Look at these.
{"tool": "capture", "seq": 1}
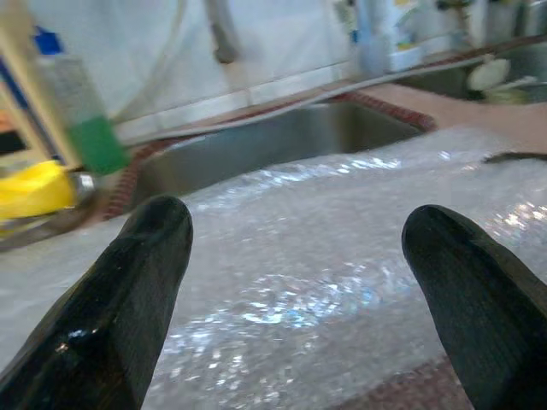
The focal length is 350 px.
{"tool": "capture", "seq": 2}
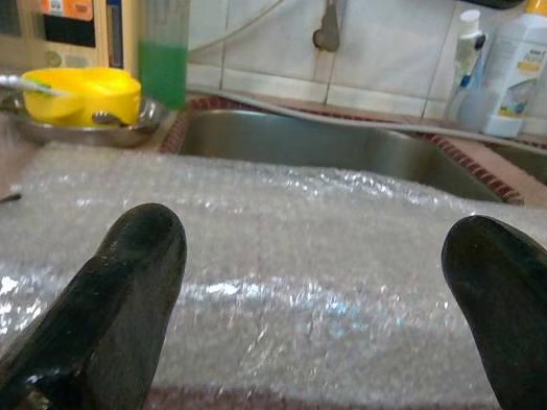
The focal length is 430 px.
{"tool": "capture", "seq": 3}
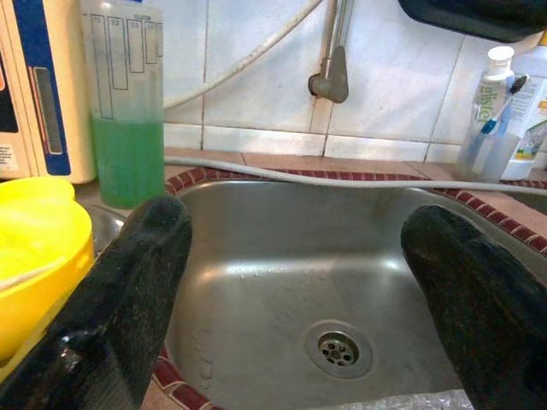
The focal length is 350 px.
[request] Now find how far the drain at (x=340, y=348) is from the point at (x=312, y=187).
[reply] about 209 mm
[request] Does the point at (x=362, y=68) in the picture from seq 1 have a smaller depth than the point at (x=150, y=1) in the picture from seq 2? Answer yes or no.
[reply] no
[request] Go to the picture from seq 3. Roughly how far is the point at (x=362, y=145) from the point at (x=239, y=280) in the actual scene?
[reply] about 290 mm
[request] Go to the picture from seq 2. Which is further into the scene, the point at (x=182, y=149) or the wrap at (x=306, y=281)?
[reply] the point at (x=182, y=149)
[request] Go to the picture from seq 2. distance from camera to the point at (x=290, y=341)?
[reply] about 240 mm
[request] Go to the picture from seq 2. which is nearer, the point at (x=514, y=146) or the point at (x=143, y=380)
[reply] the point at (x=143, y=380)
